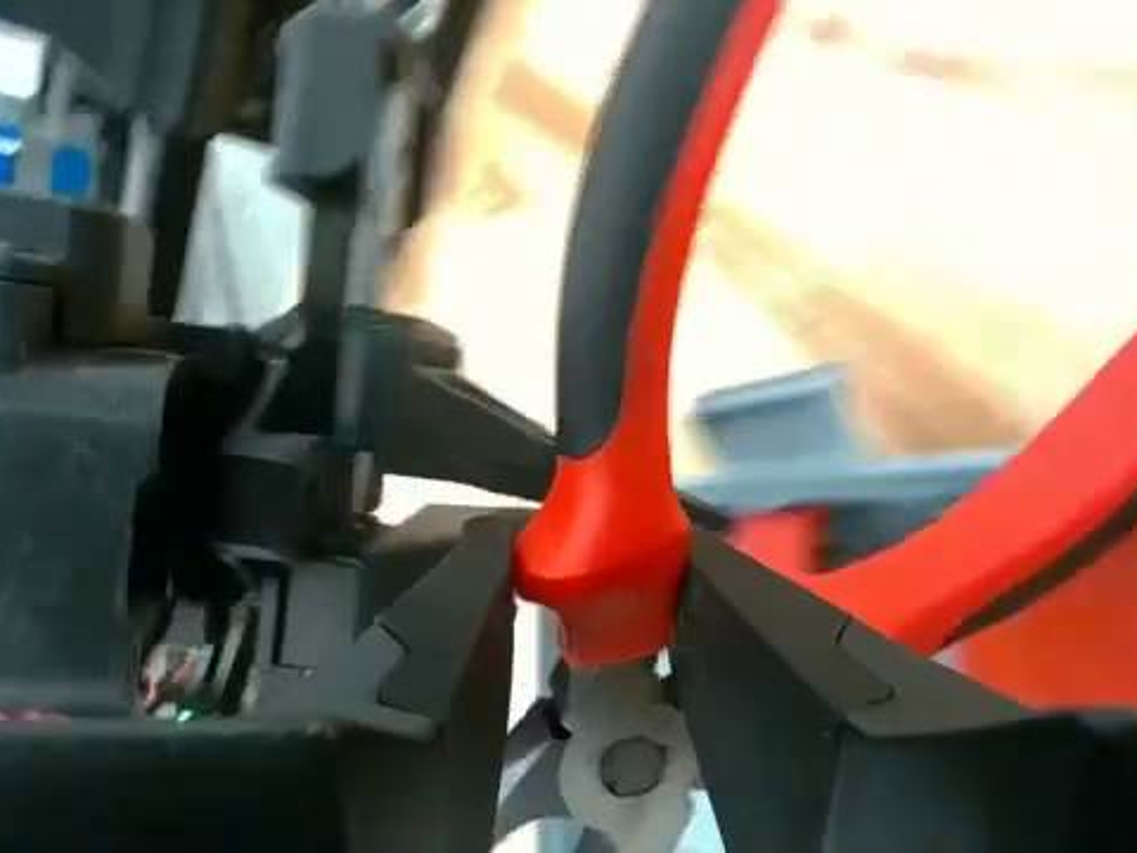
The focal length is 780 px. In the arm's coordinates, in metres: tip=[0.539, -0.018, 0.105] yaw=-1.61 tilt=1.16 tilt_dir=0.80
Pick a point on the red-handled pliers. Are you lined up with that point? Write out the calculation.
Red-handled pliers: pixel (602, 543)
Going straight down, the gripper lands at: (994, 594)
Error right in the image: about 0.015 m, ignoring height (the point only appears left of the landing spot because of the viewpoint)
Error up in the image: about 0.000 m
Image right, in the arm's axes = (cos(yaw), sin(yaw)) = (cos(-1.61), sin(-1.61)) = (-0.039, -0.999)
Image up, in the arm's axes = (-sin(yaw), cos(yaw)) = (0.999, -0.039)
Move = error right * image right + error up * image up = 0.015 * (-0.039, -0.999) + 0.000 * (0.999, -0.039) = (-0.001, -0.015) m
Target = tip + move = (0.539, -0.018) + (-0.001, -0.015) = (0.538, -0.033) m
Length of the move = sqrt((-0.001)^2 + (-0.015)^2) = 0.015 m
Lined up (within 0.02 m)? 0.015 < 0.02, so yes
